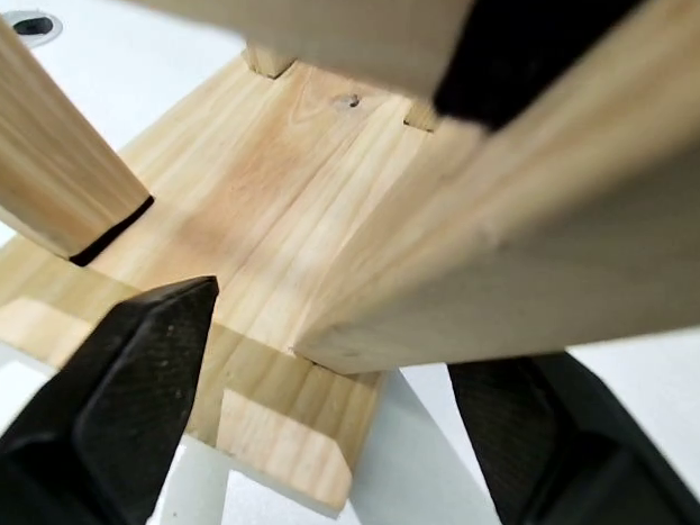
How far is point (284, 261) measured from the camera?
0.158 meters

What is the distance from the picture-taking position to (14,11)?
305 millimetres

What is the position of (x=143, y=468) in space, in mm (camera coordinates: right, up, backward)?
(-39, -39, -62)

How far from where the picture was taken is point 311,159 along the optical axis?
0.672ft

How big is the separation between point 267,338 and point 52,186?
9.7cm

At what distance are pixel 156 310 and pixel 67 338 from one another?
8.8cm

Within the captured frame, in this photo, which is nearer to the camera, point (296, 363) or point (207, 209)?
point (296, 363)

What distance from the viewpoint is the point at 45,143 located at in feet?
0.388

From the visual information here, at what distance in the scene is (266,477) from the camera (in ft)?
0.356

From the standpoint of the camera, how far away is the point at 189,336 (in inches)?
3.26

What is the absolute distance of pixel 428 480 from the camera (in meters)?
0.130

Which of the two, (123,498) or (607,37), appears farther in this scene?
(123,498)

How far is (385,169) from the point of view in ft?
0.679

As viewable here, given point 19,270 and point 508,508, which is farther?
point 19,270

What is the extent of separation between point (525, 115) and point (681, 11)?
15mm

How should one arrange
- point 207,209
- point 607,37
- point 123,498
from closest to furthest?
point 607,37 < point 123,498 < point 207,209

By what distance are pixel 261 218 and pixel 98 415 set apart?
0.128 m

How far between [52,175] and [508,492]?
16.9 cm

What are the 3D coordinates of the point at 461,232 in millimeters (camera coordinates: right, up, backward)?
(14, 4, -42)

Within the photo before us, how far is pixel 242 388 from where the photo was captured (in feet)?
0.401

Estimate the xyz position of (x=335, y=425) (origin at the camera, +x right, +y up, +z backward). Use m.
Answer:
(-0.005, -0.058, -0.119)

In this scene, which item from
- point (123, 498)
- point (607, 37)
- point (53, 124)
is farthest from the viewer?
point (53, 124)

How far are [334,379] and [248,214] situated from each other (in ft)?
0.308
